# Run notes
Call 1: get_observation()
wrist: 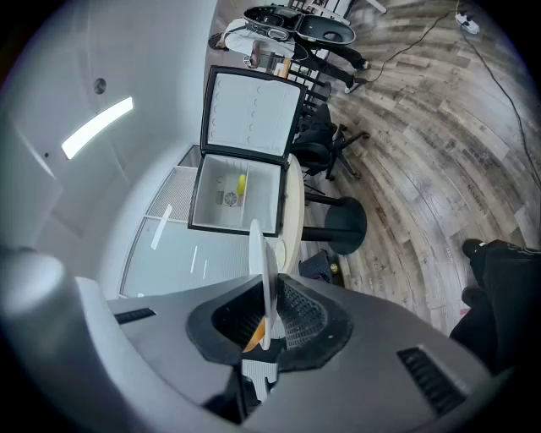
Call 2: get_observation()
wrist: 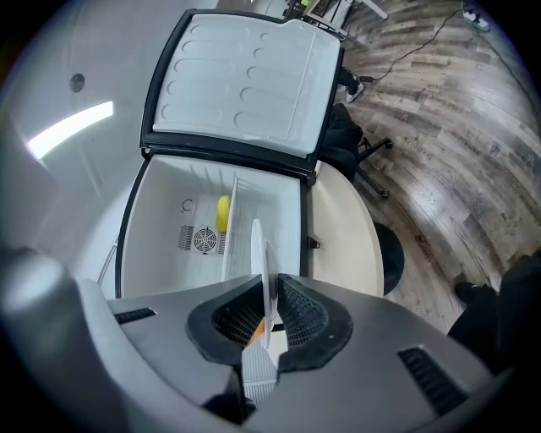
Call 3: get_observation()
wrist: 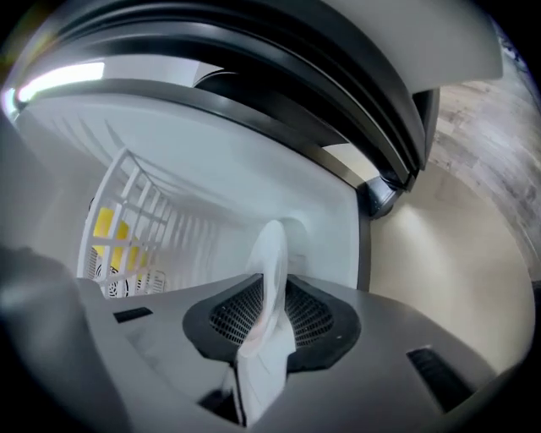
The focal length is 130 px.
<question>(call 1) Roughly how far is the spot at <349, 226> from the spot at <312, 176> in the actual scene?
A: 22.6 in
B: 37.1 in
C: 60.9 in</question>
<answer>B: 37.1 in</answer>
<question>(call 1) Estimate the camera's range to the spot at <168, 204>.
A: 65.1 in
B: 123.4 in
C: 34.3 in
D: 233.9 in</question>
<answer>A: 65.1 in</answer>
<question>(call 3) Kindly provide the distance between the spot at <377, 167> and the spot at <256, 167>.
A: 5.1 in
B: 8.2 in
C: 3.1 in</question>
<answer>C: 3.1 in</answer>
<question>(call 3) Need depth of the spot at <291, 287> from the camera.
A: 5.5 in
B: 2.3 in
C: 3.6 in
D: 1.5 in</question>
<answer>C: 3.6 in</answer>
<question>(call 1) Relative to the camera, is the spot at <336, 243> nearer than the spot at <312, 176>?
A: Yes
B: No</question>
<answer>A: Yes</answer>
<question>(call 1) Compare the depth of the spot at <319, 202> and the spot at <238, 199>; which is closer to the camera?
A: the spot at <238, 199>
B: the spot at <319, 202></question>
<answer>A: the spot at <238, 199></answer>
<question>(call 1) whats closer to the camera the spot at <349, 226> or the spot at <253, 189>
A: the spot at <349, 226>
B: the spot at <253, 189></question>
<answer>B: the spot at <253, 189></answer>
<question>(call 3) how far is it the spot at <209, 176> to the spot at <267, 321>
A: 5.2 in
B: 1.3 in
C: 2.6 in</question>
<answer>A: 5.2 in</answer>
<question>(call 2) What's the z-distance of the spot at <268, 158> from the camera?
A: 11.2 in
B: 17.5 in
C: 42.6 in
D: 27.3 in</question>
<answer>A: 11.2 in</answer>
